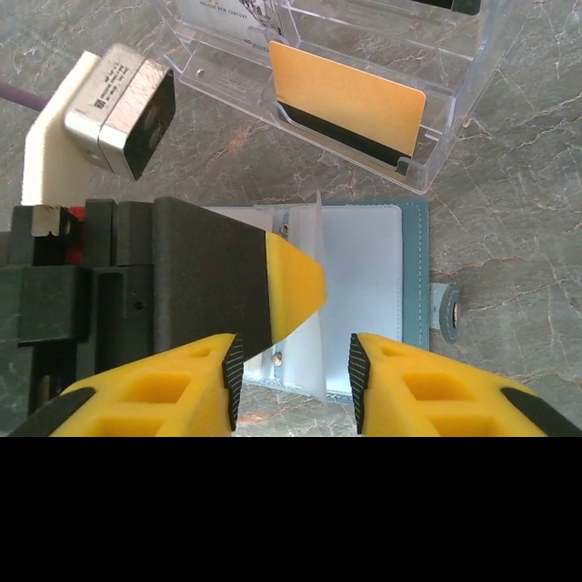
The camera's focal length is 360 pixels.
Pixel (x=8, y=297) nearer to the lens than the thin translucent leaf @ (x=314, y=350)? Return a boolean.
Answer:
true
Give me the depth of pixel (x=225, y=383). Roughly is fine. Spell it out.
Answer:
seventy-eight millimetres
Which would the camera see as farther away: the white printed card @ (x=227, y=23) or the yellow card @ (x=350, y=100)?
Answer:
the white printed card
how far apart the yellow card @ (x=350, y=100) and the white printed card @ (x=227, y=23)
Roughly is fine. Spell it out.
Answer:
one hundred five millimetres
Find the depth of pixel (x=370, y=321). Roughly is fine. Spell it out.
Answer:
one hundred eighty-one millimetres
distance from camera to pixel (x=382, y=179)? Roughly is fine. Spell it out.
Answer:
one hundred ninety-five millimetres
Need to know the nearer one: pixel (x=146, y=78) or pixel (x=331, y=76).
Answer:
pixel (x=146, y=78)
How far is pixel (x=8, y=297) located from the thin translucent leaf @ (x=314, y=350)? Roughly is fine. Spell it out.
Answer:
one hundred nineteen millimetres
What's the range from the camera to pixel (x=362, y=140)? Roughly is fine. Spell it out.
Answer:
one hundred eighty-six millimetres
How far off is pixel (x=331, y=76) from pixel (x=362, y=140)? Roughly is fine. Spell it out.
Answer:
thirty-six millimetres
